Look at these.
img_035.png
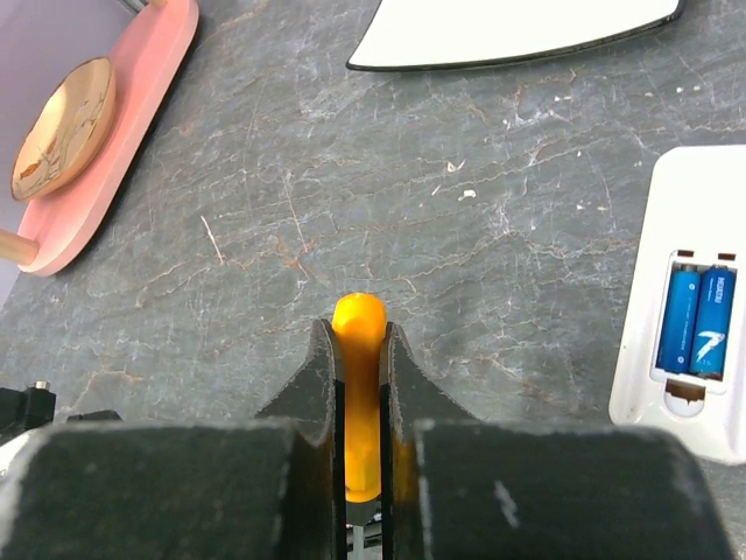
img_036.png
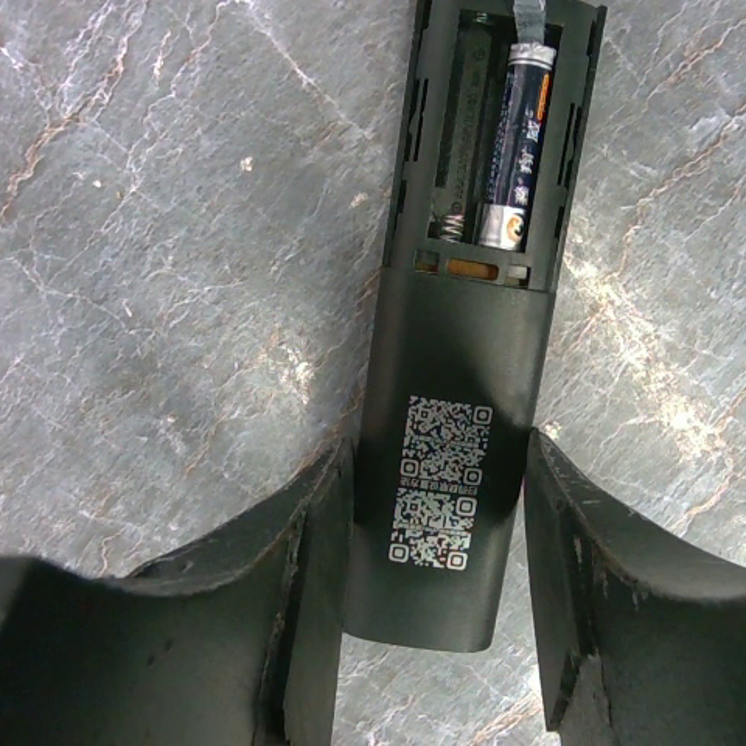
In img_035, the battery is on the right.
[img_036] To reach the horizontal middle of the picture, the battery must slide left.
